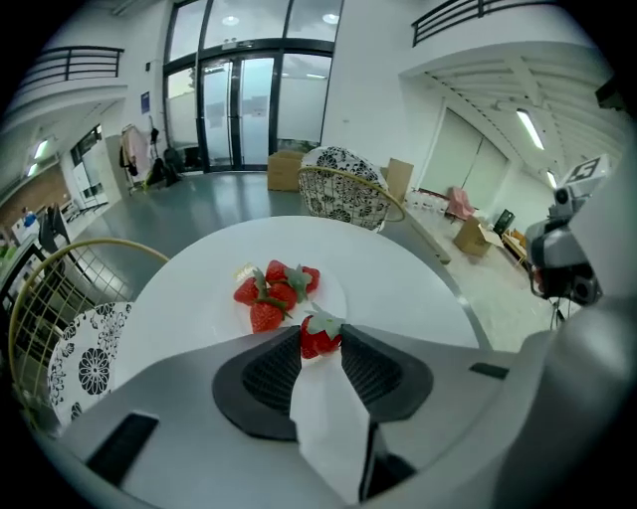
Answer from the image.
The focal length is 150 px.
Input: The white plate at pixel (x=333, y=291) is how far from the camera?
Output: 0.19 m.
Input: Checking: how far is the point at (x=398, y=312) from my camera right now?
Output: 0.18 m.
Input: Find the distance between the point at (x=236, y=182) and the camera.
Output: 2.44 m.
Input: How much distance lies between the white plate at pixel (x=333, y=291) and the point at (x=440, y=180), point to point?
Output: 4.57 m.
